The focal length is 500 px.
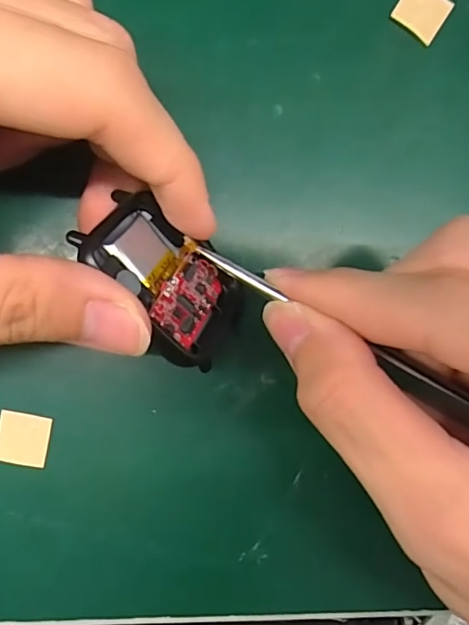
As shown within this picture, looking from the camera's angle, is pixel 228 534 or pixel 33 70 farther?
pixel 228 534

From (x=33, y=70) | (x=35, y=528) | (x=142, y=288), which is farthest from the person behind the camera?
(x=35, y=528)

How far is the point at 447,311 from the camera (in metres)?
0.105

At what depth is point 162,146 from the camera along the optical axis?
11.4 cm

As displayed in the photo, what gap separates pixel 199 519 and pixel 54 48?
132mm

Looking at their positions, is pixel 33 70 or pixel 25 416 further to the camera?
pixel 25 416

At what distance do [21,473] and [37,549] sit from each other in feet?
0.077

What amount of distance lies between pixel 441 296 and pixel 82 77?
0.084m

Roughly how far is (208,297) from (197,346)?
0.017m

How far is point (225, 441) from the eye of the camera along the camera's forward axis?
6.21 inches

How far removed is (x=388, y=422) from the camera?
0.369 ft

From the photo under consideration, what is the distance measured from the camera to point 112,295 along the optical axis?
112mm

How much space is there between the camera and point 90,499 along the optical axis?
148 millimetres

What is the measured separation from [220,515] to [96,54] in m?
0.130

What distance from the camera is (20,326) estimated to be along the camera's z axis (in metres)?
0.108

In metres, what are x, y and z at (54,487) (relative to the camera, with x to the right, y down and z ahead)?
(-0.055, 0.053, 0.148)

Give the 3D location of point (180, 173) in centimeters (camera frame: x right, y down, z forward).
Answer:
(-1.3, -3.4, 12.2)

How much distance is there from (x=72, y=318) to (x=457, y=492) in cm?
9.2

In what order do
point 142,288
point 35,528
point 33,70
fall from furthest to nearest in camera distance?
1. point 35,528
2. point 142,288
3. point 33,70

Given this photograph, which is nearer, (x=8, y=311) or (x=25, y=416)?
(x=8, y=311)

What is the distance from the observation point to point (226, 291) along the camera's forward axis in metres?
0.151

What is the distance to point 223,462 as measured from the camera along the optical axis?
15.7 cm

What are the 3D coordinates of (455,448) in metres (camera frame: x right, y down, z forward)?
(0.049, 0.030, 0.111)
